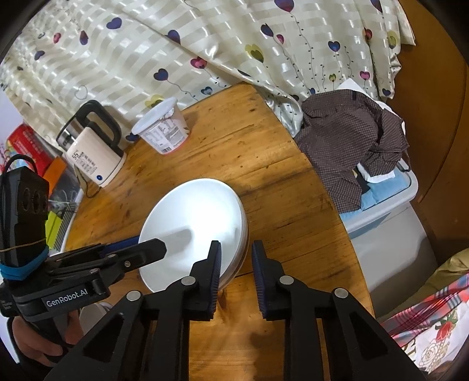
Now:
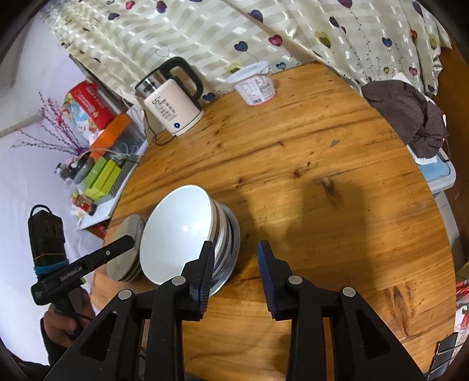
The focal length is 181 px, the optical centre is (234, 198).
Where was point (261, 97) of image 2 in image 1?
[170, 145]
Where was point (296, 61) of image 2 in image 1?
[224, 82]
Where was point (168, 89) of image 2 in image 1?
[85, 140]
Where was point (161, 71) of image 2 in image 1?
[78, 119]
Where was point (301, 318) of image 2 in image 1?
on the gripper
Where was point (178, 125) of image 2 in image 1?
[100, 177]
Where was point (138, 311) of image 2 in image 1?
on the gripper
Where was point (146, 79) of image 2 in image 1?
[64, 129]
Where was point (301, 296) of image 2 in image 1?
on the gripper
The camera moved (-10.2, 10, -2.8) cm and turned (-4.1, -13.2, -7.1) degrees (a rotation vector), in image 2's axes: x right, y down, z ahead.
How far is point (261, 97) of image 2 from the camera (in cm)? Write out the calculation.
In image 1: (170, 145)
Lens distortion: too large to triangulate
Depth by eye ≈ 38.8 cm
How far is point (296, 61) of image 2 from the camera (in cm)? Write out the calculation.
In image 1: (224, 82)
Lens distortion: too large to triangulate
Depth by eye ≈ 48.9 cm
